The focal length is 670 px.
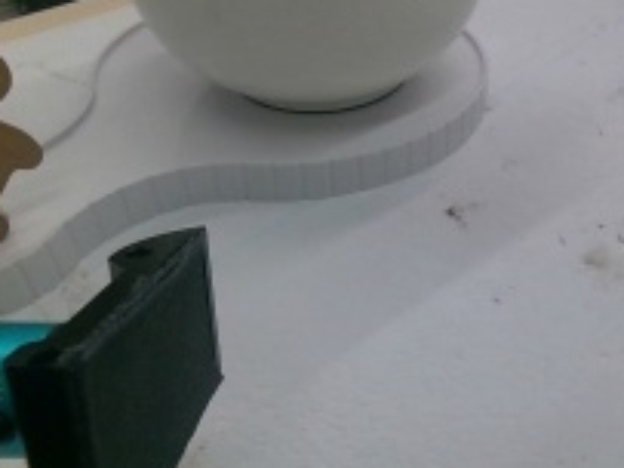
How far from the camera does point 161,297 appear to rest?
0.088 meters

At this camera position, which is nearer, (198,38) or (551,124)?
(198,38)

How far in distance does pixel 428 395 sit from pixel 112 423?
0.362 feet

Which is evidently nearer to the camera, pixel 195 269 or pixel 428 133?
pixel 195 269

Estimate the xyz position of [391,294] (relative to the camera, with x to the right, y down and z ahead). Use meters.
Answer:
(0.025, 0.018, 0.201)

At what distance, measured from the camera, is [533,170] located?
0.810 feet

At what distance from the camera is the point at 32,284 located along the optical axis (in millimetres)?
208

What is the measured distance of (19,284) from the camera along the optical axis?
0.674 ft

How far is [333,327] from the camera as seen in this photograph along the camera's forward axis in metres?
0.191

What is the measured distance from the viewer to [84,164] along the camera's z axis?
0.242 m

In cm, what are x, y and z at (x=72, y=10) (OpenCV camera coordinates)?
(-13.2, -12.4, 39.8)

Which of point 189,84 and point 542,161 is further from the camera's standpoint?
point 189,84

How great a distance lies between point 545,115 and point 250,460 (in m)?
0.197

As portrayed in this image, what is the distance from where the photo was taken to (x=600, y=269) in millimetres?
202

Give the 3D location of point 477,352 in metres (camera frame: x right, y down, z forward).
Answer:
(0.046, 0.033, 0.180)

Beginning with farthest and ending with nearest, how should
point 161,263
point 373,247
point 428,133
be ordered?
point 428,133
point 373,247
point 161,263

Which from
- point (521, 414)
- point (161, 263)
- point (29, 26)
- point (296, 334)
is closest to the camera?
point (161, 263)

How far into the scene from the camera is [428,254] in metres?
0.214

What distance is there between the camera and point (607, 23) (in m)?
0.351

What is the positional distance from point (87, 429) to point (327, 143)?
18.4 cm

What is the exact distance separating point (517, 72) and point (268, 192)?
0.148m

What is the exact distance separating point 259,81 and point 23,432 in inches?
7.04

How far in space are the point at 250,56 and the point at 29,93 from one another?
0.122 meters
